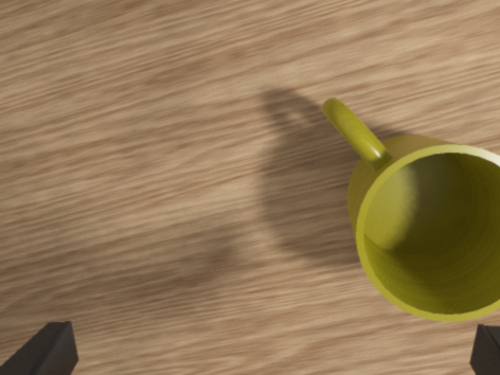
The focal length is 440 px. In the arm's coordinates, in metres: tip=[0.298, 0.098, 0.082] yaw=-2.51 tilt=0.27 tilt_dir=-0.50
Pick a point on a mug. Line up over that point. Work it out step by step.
Mug: at (439, 221)
Going straight down, the gripper lands at: (301, 219)
Offset right in the picture ~ 0.078 m
Offset up in the picture ~ 0.003 m
Picture right, in the arm's axes = (cos(yaw), sin(yaw)) = (cos(-2.51), sin(-2.51)) = (-0.807, -0.590)
Picture up, in the arm's axes = (-sin(yaw), cos(yaw)) = (0.590, -0.807)
Move = offset right * picture right + offset up * picture up = 0.078 * (-0.807, -0.590) + 0.003 * (0.590, -0.807) = (-0.061, -0.048) m
Goal = tip + move = (0.298, 0.098) + (-0.061, -0.048) = (0.237, 0.050) m
Length of the move = sqrt((-0.061)**2 + (-0.048)**2) = 0.078 m
Already lined up (within 0.02 m)? 0.078 >= 0.02, so no
